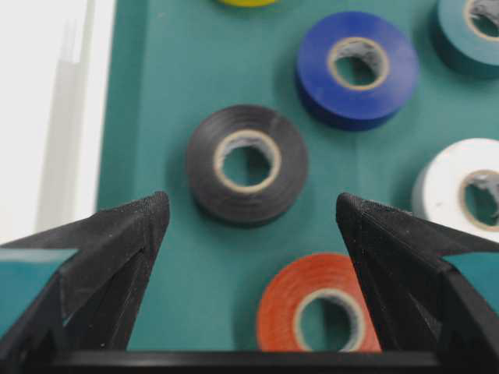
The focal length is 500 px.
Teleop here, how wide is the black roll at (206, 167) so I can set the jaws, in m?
0.069 m
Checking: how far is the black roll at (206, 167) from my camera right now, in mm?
280 mm
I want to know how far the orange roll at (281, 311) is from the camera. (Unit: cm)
25.9 cm
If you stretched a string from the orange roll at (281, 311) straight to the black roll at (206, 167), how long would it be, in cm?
8.8 cm
